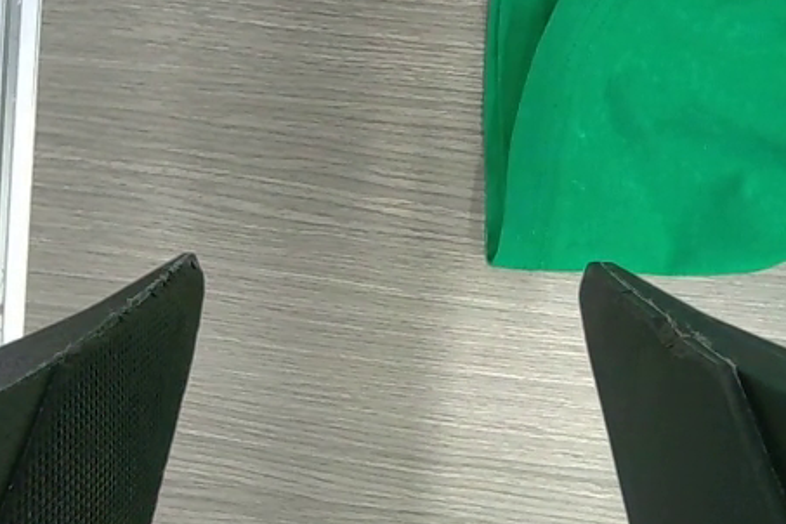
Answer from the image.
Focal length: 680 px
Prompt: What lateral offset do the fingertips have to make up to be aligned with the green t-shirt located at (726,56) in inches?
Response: right: 4.9

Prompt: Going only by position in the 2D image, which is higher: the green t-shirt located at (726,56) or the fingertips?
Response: the green t-shirt located at (726,56)

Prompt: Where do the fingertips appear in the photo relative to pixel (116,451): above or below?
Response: above

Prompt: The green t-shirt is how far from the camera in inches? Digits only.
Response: 10.2

